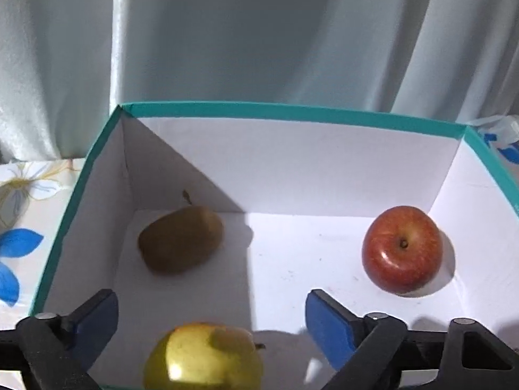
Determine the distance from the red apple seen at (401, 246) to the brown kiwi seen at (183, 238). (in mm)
Roughly 160 mm
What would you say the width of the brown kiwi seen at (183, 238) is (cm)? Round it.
Roughly 4 cm
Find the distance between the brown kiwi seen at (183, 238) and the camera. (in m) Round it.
Roughly 0.29 m
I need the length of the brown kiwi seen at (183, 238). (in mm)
Roughly 67 mm
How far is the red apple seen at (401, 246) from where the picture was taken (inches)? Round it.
Roughly 10 in
